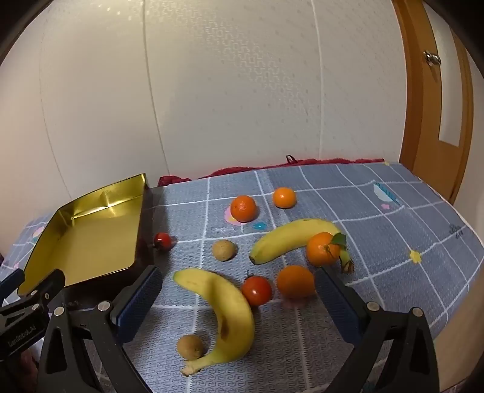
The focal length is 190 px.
the smaller orange fruit seen at [283, 197] camera range: 29.5 centimeters
width of the large orange fruit seen at [242, 206]: 4.0 centimeters
greater camera distance (the pale beige round fruit seen at [224, 250], the large orange fruit seen at [242, 206]): The large orange fruit
true width of the smaller orange fruit seen at [283, 197]: 4.0 centimeters
